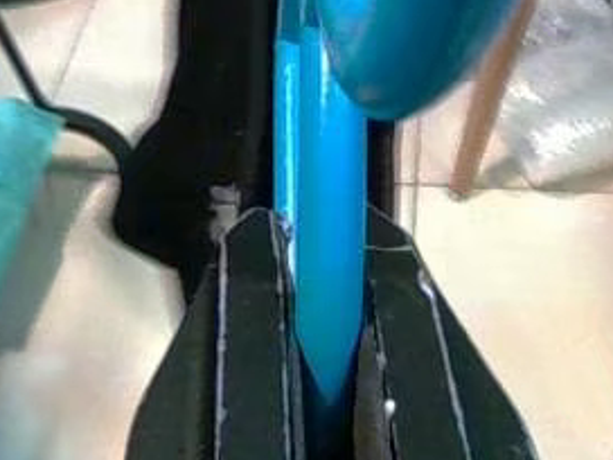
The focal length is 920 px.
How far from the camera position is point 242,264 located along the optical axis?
8.6 centimetres

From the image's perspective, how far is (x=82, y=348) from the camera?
1.139 metres

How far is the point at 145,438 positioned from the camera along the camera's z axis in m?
0.076

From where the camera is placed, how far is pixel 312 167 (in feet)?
0.269

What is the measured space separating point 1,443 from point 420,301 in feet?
3.548

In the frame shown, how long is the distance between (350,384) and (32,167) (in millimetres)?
1125

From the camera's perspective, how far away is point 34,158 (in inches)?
45.41

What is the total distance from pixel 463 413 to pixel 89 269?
3.861 feet

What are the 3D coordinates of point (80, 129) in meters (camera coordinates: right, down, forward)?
(-0.305, -0.133, 1.202)

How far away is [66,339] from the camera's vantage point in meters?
1.149

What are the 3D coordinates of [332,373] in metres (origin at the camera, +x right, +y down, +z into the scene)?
(0.002, 0.012, 0.081)

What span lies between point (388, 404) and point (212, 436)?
14 mm

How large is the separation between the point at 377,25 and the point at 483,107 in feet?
3.543

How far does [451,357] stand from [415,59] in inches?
1.06

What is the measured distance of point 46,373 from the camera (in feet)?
3.685

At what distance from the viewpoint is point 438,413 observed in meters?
0.074

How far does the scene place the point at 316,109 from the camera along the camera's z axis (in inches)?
3.20

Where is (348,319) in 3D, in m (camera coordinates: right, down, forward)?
(0.003, 0.008, 0.082)
